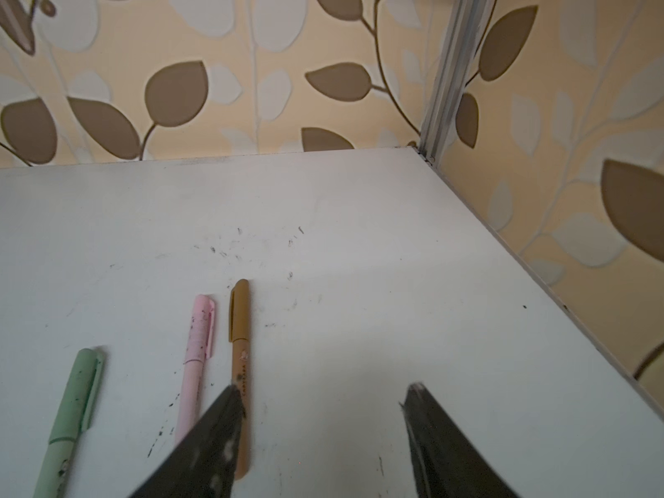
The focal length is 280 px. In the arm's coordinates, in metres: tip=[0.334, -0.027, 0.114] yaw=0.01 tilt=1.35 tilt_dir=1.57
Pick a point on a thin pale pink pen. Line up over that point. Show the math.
Thin pale pink pen: at (199, 339)
Spot straight below the gripper: (313, 486)
Error right in the picture: about -0.093 m
Error up in the picture: about 0.087 m
Picture right, in the arm's axes = (cos(yaw), sin(yaw)) = (cos(0.01), sin(0.01)) = (1.000, 0.010)
Picture up, in the arm's axes = (-sin(yaw), cos(yaw)) = (-0.010, 1.000)
Move = error right * picture right + error up * picture up = -0.093 * (1.000, 0.010) + 0.087 * (-0.010, 1.000) = (-0.094, 0.086) m
Target = tip + move = (0.334, -0.027) + (-0.094, 0.086) = (0.240, 0.059) m
Length of the move = sqrt((-0.094)^2 + 0.086^2) = 0.127 m
Lined up already (within 0.02 m)? 0.127 >= 0.02, so no
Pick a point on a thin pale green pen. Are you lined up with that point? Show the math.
Thin pale green pen: at (72, 421)
Spot straight below the gripper: (313, 486)
Error right in the picture: about -0.154 m
Error up in the picture: about 0.031 m
Picture right, in the arm's axes = (cos(yaw), sin(yaw)) = (cos(0.01), sin(0.01)) = (1.000, 0.010)
Picture up, in the arm's axes = (-sin(yaw), cos(yaw)) = (-0.010, 1.000)
Move = error right * picture right + error up * picture up = -0.154 * (1.000, 0.010) + 0.031 * (-0.010, 1.000) = (-0.154, 0.029) m
Target = tip + move = (0.334, -0.027) + (-0.154, 0.029) = (0.180, 0.002) m
Length of the move = sqrt((-0.154)^2 + 0.029^2) = 0.157 m
Lined up (within 0.02 m)? 0.157 >= 0.02, so no
